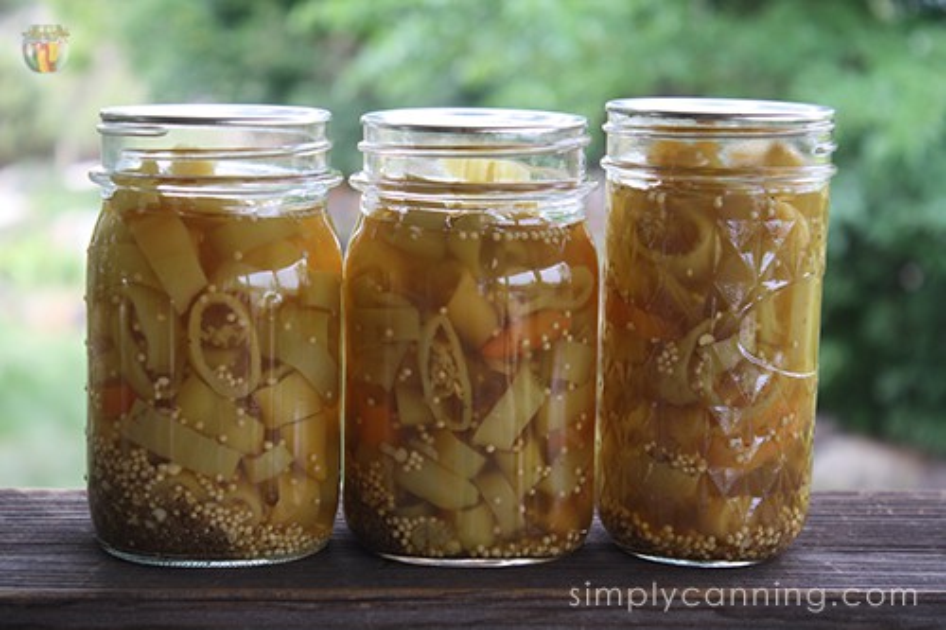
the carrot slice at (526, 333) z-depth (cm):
85.2
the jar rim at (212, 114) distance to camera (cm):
86.7
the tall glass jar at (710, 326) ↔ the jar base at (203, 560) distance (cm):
20.8
